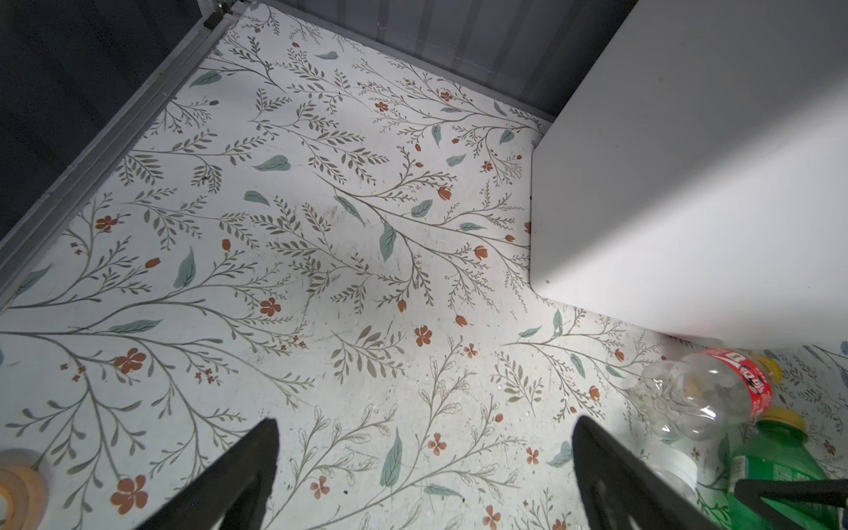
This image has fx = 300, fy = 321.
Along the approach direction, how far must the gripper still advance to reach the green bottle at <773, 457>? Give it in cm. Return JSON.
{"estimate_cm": 9.6}
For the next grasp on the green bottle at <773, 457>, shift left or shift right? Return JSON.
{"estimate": "right"}
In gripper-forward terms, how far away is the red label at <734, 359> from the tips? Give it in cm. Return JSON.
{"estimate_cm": 14.4}
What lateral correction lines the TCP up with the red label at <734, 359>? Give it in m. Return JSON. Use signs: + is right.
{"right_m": 0.289}
